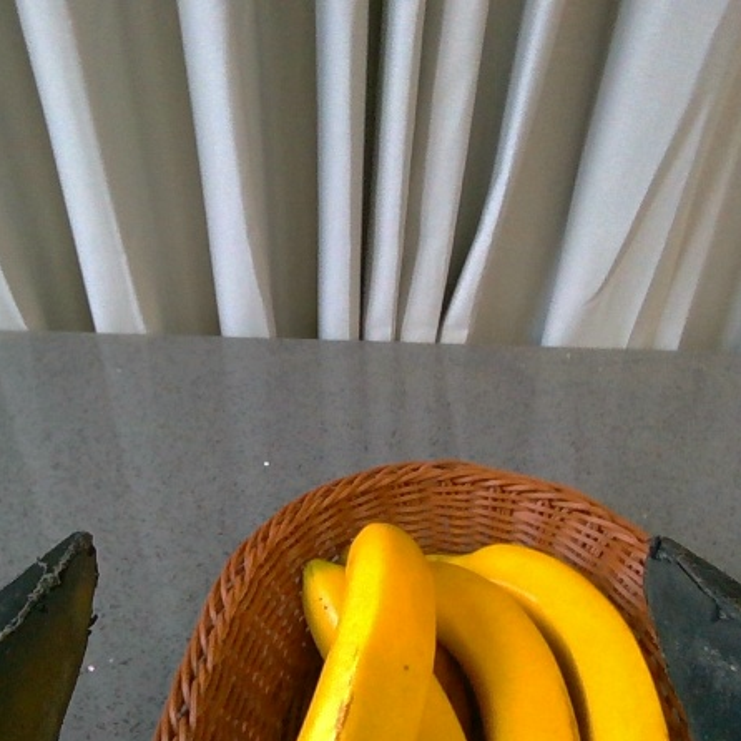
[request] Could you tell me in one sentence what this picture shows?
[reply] A brown wicker basket of yellow bananas sits on a grey surface in front of pale curtains, with two dark gripper fingers at the edges.
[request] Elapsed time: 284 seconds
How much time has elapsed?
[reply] The elapsed time is 284 seconds.
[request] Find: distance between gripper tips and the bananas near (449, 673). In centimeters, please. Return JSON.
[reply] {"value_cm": 24.2}
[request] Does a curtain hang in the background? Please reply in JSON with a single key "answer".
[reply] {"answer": "yes"}
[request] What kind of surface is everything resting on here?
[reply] It is resting on a smooth grey speckled countertop or table.
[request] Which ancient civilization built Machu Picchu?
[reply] The Inca
